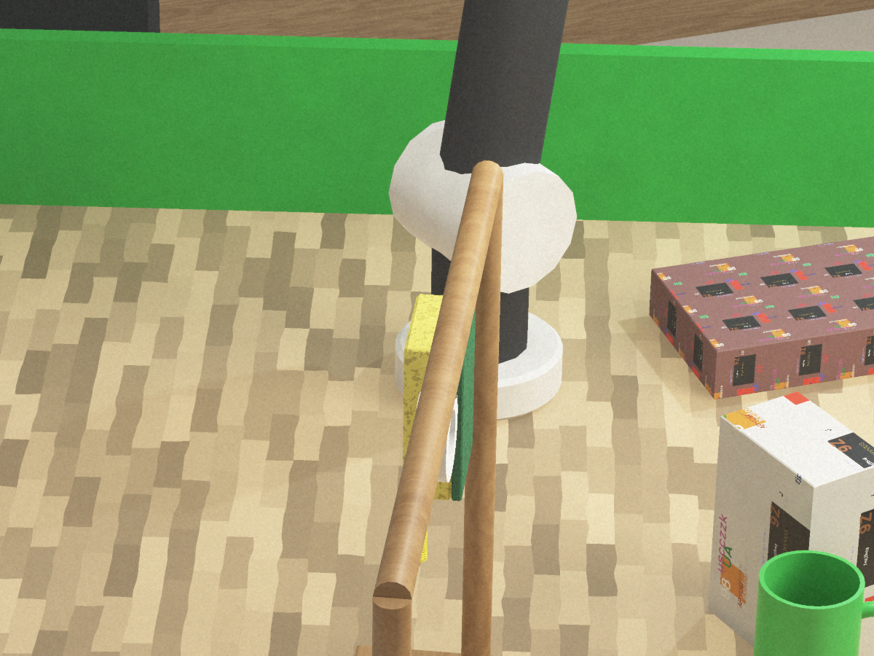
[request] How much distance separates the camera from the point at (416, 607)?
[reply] 8 feet
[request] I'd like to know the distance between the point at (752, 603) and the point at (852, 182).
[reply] 2 feet
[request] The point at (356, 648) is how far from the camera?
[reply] 7 feet
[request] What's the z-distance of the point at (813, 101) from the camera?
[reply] 9 feet
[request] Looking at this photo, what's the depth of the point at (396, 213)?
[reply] 8 feet
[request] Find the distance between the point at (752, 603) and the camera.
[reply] 8 feet
